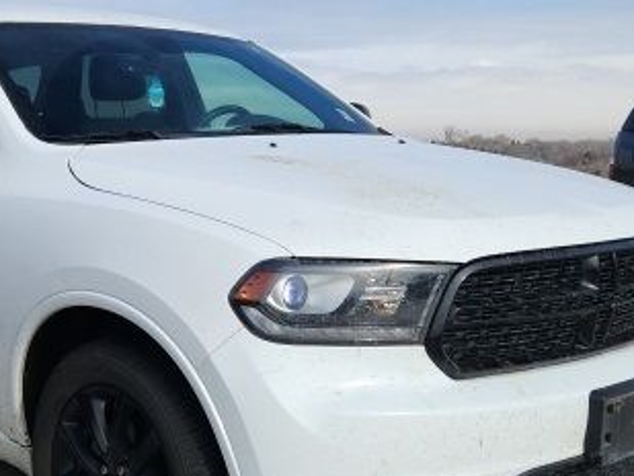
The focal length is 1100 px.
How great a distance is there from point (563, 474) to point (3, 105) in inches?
75.4

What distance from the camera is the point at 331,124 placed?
4000 mm

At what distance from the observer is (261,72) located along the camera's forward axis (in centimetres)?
420

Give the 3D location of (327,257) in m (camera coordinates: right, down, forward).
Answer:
(0.02, 0.04, 2.43)

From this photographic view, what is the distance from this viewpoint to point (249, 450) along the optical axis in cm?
237

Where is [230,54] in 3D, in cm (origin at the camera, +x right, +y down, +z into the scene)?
(-33, -70, 423)

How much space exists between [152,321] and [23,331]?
0.59 m

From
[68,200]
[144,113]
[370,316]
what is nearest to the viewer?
[370,316]

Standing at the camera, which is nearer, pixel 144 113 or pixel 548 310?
pixel 548 310

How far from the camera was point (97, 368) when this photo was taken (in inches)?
107

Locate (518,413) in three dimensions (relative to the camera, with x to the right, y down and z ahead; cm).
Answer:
(45, 40, 249)

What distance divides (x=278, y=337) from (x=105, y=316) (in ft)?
2.03

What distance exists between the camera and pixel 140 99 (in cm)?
357

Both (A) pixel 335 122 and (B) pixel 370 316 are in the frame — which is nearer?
(B) pixel 370 316

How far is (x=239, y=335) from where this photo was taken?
7.85 ft

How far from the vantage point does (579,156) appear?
9.38 metres

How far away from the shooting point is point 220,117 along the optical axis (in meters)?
3.70

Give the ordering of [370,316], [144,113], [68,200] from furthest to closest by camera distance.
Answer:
[144,113] > [68,200] > [370,316]

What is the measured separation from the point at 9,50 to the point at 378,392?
72.6 inches

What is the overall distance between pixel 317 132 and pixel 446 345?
1499 mm

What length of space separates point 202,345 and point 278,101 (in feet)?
5.71

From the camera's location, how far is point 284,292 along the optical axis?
2.41 m

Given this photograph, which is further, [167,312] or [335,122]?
[335,122]
